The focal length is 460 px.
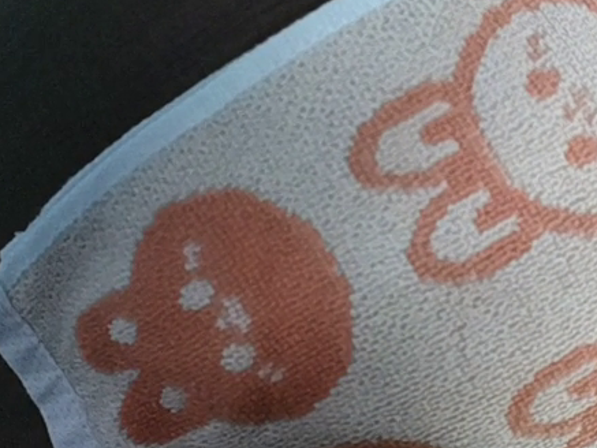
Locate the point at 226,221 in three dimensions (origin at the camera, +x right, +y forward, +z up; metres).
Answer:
(-0.015, 0.092, 0.000)

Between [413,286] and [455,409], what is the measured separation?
0.03 m

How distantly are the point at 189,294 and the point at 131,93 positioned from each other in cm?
4.9

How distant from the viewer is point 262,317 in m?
0.09

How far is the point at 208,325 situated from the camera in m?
0.09

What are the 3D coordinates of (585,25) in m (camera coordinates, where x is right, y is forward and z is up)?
(0.058, 0.076, 0.042)

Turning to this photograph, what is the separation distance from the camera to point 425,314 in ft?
0.28

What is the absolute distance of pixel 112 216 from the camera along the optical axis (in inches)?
3.86

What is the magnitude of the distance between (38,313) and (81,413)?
0.03 meters

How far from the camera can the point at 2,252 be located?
0.11 meters

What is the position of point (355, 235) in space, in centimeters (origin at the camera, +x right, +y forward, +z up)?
(1.1, 8.8, -0.2)

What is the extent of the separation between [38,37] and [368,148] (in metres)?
0.10

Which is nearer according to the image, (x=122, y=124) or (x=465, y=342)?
(x=465, y=342)

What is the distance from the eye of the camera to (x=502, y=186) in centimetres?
8.2

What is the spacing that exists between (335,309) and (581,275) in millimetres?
50

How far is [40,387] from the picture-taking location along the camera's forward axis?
0.11 m

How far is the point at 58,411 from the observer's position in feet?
0.34

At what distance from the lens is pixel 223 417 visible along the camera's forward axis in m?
0.09
